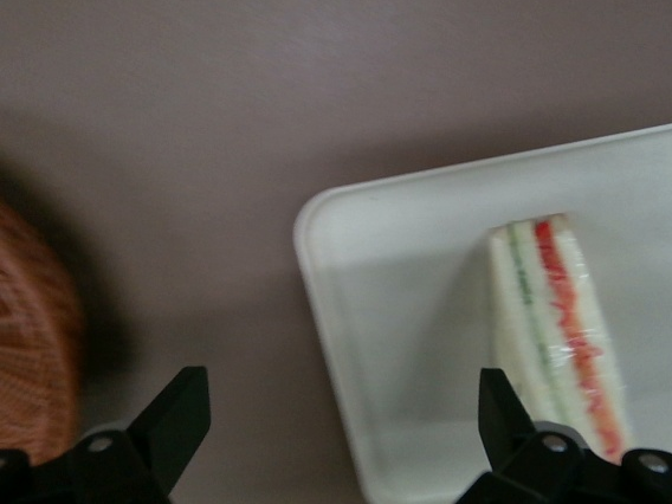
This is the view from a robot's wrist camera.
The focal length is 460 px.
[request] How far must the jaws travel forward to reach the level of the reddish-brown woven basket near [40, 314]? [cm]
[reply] 9.7 cm
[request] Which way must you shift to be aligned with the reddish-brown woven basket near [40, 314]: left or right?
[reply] left
